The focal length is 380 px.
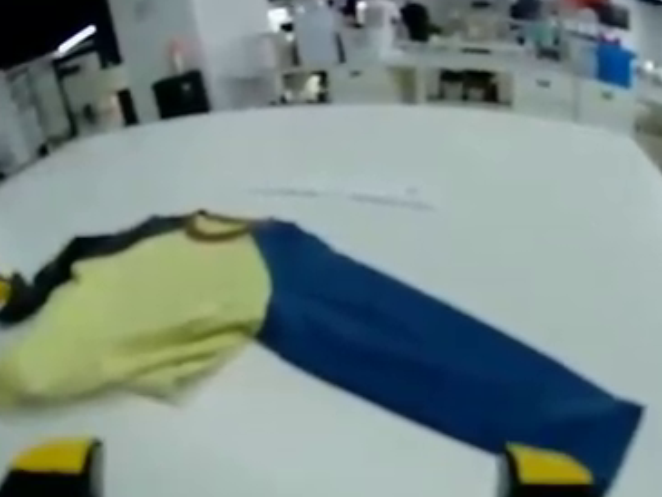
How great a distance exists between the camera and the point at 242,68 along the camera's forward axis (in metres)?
2.891

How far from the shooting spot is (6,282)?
396mm

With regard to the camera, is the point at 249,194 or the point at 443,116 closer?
the point at 249,194

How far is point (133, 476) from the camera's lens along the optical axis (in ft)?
0.674

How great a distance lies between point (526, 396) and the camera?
234mm

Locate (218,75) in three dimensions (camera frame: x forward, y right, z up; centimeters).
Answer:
(269.1, -85.3, 138.4)

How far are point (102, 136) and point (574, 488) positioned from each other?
6.406 ft

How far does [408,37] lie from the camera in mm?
4959

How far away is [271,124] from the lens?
101.6cm

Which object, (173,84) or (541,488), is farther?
(173,84)

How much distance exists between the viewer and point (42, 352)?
270 mm

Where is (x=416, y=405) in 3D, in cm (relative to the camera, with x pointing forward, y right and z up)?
(24.6, 6.1, -10.8)

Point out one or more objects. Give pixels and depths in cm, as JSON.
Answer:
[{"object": "white pillar", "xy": [178, 2], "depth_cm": 232.6}]

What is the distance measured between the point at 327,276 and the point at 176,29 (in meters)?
2.969

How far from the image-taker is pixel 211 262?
427 millimetres

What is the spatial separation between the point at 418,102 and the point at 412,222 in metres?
2.840

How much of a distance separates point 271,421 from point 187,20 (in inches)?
119.57
